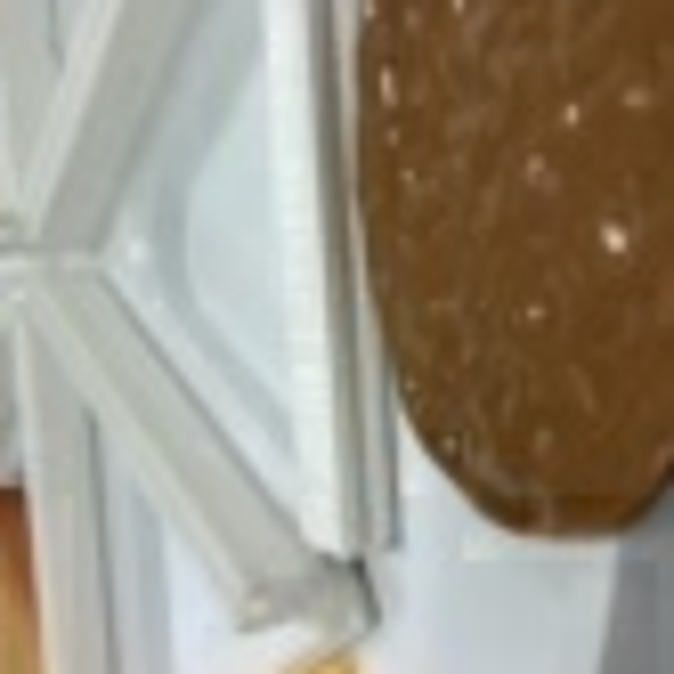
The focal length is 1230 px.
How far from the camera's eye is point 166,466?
0.532 feet

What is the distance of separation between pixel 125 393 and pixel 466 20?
3.16 inches

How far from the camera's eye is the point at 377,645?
15.7 centimetres

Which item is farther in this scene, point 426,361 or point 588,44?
point 426,361

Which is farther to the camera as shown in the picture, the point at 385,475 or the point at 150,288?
the point at 150,288

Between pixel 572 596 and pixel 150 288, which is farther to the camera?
pixel 150 288

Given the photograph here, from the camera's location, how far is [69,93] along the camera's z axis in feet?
0.587

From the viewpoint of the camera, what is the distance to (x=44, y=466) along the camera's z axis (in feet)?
0.690

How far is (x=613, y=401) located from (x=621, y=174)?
0.018m

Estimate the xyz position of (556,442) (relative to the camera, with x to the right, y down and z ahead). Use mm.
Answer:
(19, 9, 106)

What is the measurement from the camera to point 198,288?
19.2 centimetres

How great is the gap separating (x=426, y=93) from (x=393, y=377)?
0.032 meters

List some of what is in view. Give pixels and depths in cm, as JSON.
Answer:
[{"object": "white dividers", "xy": [158, 434], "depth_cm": 16.8}, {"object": "patty", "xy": [564, 198], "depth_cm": 10.2}]

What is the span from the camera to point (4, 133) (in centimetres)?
20.8

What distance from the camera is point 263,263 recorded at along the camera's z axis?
6.86 inches

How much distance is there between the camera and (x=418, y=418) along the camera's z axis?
0.134 metres

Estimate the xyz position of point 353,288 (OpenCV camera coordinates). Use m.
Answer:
(0.002, -0.006, 0.148)
